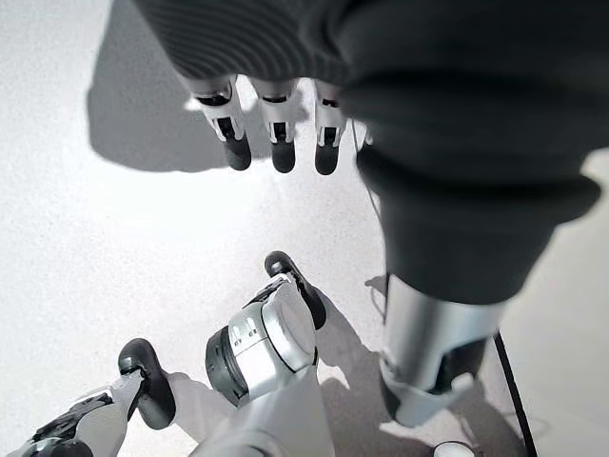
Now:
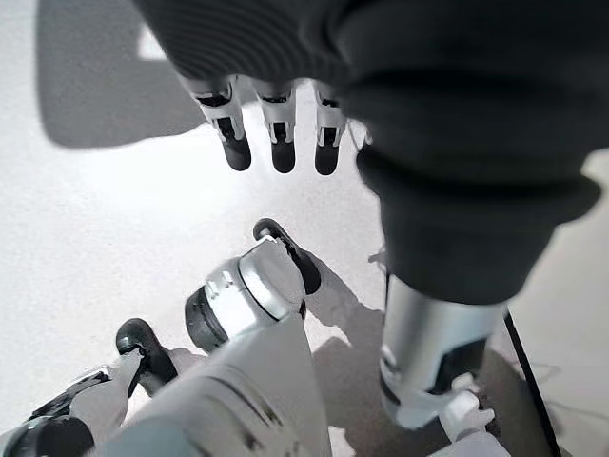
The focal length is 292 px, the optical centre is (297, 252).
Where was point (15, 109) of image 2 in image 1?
[53, 128]
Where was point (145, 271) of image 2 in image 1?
[155, 292]
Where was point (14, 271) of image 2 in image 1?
[29, 281]
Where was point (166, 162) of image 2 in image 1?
[190, 190]
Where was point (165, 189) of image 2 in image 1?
[185, 216]
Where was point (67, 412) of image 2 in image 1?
[72, 434]
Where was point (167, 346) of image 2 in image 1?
[168, 369]
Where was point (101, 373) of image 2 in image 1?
[105, 395]
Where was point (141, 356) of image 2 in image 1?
[141, 378]
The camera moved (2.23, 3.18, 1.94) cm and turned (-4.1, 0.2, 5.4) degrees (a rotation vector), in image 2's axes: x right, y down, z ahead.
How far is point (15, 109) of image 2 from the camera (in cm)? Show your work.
Match in image 1: (53, 128)
Lens distortion: too large to triangulate
Estimated depth ≈ 66.8 cm
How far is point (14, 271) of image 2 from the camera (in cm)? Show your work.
Match in image 1: (29, 281)
Lens distortion: too large to triangulate
Estimated depth ≈ 67.6 cm
